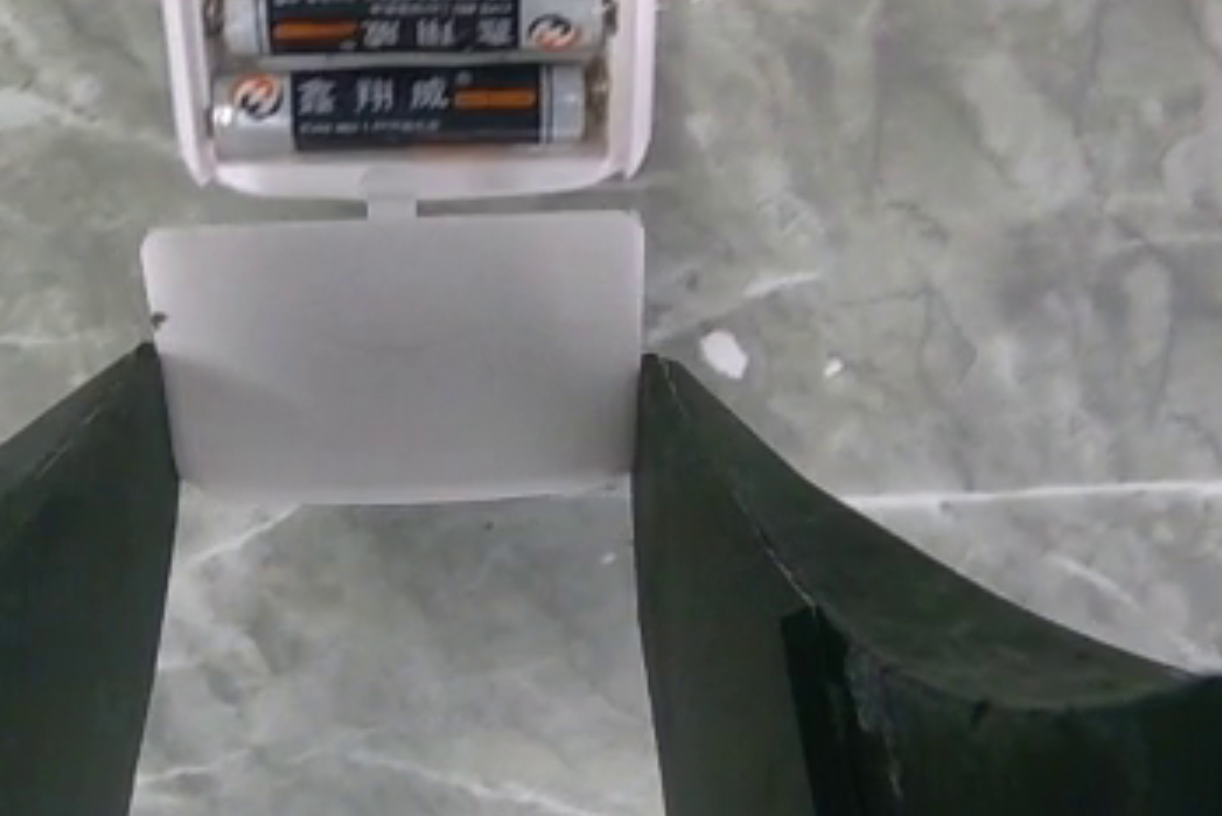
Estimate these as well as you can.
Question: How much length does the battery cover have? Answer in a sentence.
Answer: Measured end to end, the battery cover is approximately 4.9 cm.

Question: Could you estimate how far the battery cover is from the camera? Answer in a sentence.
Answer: In this image, the depth of the battery cover is roughly 14.2 cm.

